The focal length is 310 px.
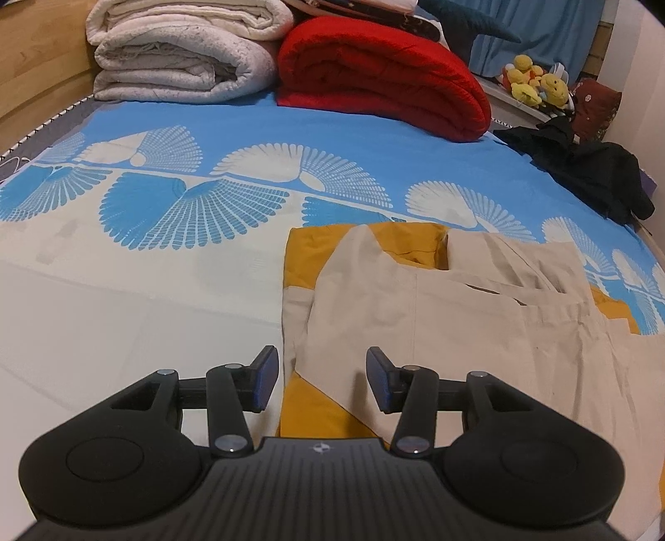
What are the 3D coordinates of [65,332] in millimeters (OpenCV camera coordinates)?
(-247, 51, 214)

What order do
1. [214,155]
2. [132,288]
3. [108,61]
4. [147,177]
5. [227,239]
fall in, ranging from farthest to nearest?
[108,61], [214,155], [147,177], [227,239], [132,288]

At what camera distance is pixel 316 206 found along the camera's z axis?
0.40 meters

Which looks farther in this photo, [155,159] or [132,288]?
[155,159]

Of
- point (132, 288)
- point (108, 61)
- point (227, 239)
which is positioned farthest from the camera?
point (108, 61)

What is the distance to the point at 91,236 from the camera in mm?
297

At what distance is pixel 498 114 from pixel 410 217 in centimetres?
109.8

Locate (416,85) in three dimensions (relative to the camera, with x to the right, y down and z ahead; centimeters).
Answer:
(21.8, -46.8, 62.2)

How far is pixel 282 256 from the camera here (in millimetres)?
329

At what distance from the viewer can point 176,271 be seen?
0.29 meters

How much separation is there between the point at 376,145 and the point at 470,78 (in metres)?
0.35

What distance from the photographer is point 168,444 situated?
0.179 feet

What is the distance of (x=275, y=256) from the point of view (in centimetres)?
32.8

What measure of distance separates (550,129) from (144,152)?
4.337ft

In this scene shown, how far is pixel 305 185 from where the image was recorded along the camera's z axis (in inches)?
17.07

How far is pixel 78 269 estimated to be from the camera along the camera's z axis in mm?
263

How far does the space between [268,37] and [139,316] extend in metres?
0.72

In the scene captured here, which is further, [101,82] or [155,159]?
[101,82]

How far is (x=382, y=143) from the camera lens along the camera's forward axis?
0.61 m

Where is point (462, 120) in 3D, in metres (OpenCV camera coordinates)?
(0.358, -0.418, 0.683)

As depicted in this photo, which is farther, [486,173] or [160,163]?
[486,173]

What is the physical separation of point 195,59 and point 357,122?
1.431 feet

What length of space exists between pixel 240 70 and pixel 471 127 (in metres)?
0.60
